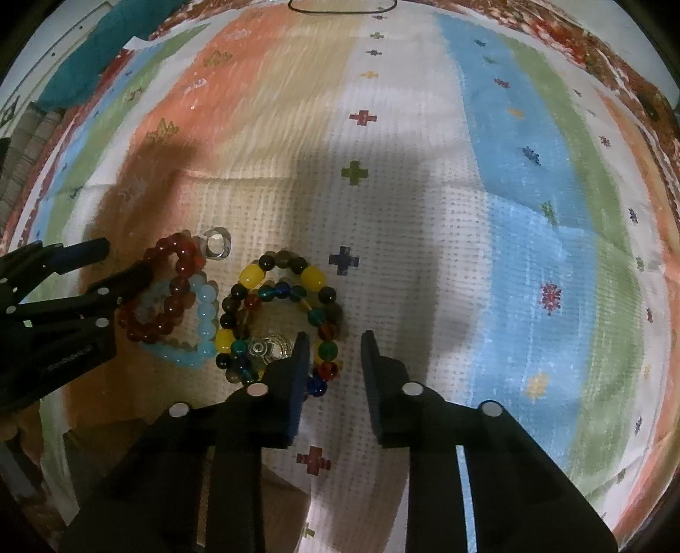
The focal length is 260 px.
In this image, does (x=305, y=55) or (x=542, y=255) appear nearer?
(x=542, y=255)

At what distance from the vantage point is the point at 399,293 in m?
0.137

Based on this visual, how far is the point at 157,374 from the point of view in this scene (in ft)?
0.439

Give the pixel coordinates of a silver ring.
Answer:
[272, 347]

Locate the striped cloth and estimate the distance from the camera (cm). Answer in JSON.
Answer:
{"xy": [425, 169], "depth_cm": 15.2}

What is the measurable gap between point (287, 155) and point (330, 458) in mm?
191

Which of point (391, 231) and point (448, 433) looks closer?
point (448, 433)

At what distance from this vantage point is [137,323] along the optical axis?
12.8 cm

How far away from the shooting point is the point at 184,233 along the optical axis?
0.509 feet

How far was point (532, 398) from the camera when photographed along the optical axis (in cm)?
11.8

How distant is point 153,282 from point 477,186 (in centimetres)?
22.5

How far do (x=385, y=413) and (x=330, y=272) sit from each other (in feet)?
0.281

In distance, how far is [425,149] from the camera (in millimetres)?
157

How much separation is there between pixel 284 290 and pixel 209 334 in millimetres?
54

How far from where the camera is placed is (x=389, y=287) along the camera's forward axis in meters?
0.139

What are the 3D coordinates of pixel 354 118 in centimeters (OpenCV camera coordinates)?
(1.1, -11.9, 16.8)

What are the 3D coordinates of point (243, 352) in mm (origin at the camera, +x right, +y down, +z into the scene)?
(-52, 40, 132)

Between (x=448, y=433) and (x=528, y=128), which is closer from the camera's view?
(x=448, y=433)

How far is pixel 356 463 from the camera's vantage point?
0.117 m
